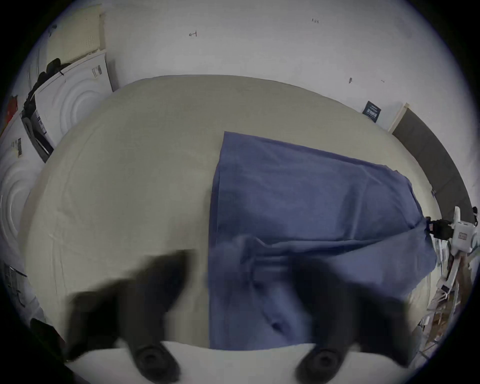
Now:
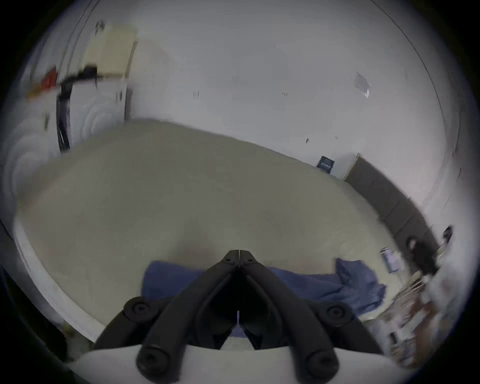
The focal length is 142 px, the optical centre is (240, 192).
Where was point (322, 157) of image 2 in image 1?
[368, 103]
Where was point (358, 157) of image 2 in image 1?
[407, 109]
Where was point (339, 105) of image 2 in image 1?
out of view
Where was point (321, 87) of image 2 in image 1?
out of view
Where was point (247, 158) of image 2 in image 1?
[282, 100]
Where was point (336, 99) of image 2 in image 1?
out of view
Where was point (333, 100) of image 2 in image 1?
out of view
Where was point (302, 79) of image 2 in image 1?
out of view
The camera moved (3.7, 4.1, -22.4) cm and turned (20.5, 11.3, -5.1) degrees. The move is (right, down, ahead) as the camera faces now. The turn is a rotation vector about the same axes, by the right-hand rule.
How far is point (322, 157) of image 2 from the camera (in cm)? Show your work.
Same point in image 1: (368, 103)
Lens distortion: too large to triangulate
Estimated depth ≈ 116.3 cm
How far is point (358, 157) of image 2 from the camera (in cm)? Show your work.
Same point in image 1: (407, 109)
Lens distortion: too large to triangulate
Estimated depth ≈ 105.1 cm
